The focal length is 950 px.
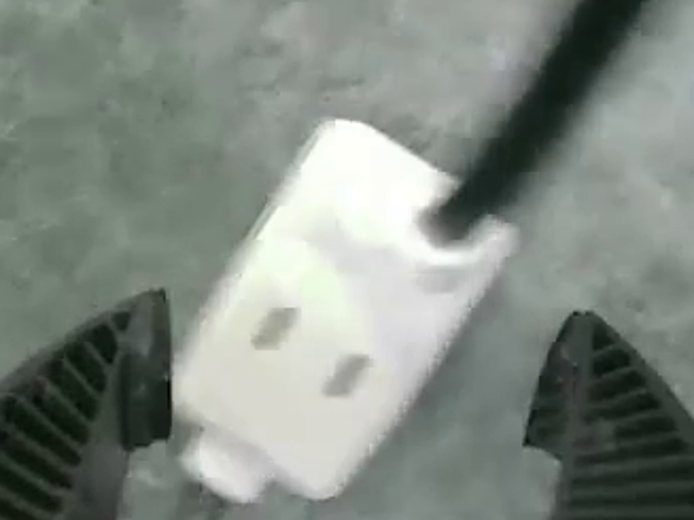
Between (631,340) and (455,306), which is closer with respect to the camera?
(455,306)

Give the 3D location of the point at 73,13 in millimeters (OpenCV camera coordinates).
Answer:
(-45, -40, 152)

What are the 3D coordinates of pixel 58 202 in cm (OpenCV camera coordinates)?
(-4.7, -0.9, 15.3)

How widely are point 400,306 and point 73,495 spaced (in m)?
0.056

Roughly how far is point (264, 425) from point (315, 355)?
0.013 metres

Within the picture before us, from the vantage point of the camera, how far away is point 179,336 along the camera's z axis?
15.4 centimetres

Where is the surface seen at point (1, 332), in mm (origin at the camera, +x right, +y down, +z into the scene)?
(-56, 12, 153)

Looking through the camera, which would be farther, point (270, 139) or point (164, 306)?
point (270, 139)

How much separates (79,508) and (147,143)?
0.073 meters

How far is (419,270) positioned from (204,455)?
0.044 meters

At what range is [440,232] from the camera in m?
0.133

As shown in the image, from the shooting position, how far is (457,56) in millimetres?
153

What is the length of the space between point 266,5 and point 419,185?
0.043 m

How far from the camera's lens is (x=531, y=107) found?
0.506ft

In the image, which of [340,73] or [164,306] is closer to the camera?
[164,306]

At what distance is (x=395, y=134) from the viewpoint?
0.154 m

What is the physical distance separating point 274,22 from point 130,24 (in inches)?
0.94

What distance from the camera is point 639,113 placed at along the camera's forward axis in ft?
0.508

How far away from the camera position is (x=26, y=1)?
0.496 ft

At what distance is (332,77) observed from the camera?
0.153 metres

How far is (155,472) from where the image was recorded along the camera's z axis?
0.155m
